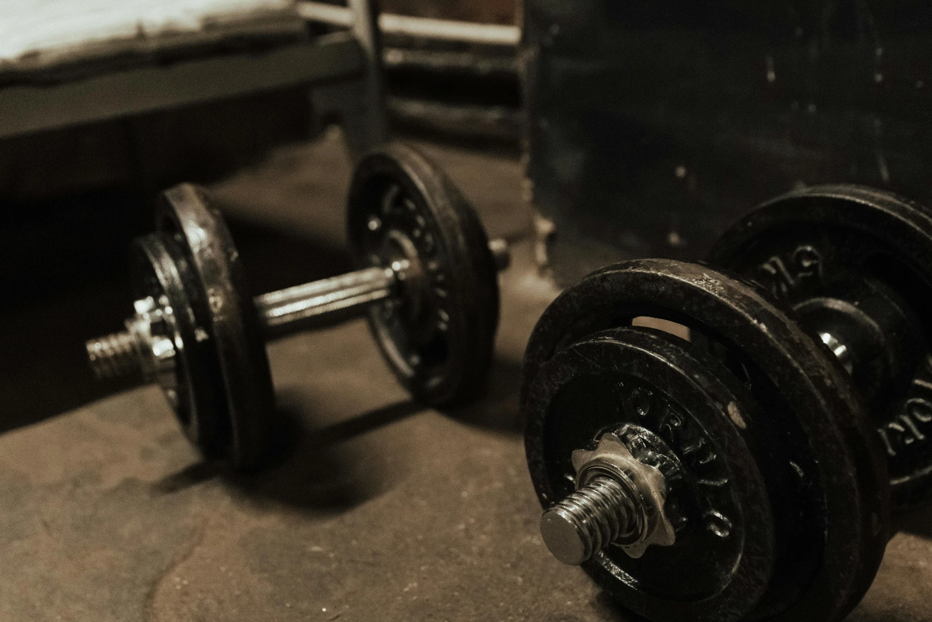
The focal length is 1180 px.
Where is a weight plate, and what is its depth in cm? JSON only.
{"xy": [760, 431], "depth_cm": 58.6}
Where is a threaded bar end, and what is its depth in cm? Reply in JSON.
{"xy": [589, 520], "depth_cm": 61.0}
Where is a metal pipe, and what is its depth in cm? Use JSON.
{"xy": [415, 25], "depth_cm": 177.6}
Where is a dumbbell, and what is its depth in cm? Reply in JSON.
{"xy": [767, 412], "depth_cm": 60.1}
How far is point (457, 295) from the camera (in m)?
0.89
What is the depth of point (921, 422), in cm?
74.0
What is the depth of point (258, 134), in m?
1.83
